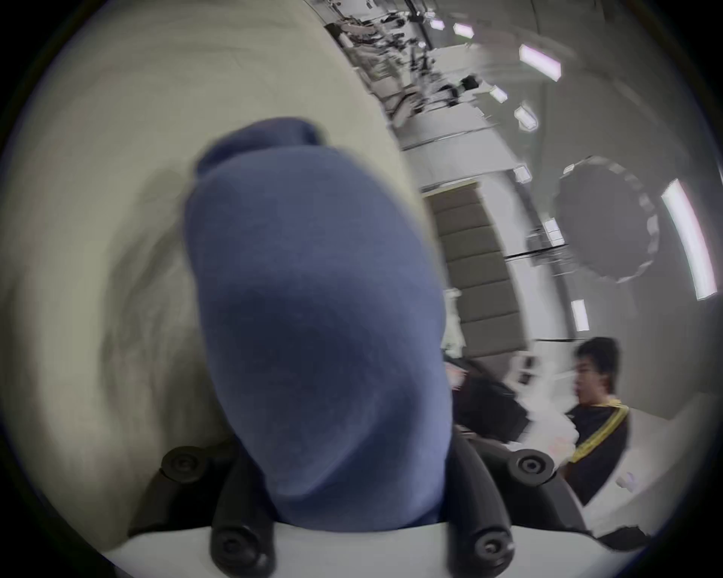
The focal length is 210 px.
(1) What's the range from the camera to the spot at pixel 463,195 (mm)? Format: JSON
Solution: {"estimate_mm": 1091}
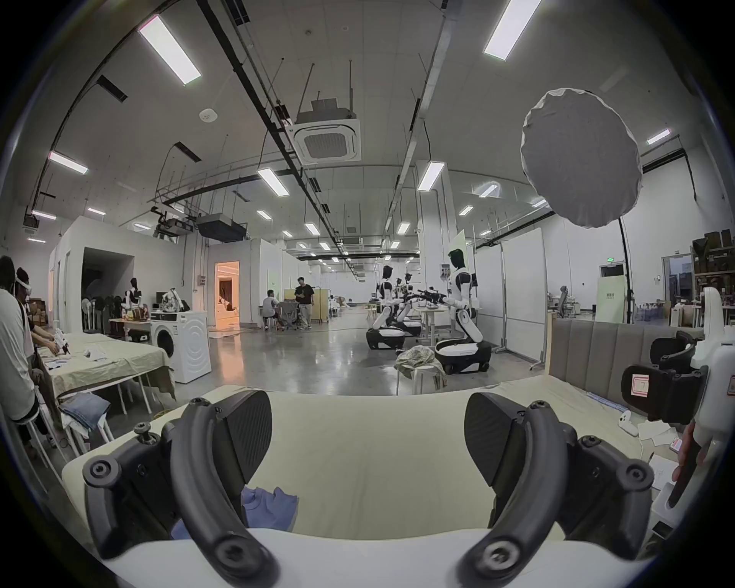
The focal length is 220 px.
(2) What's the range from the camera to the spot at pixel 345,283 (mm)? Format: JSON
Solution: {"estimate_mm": 8413}
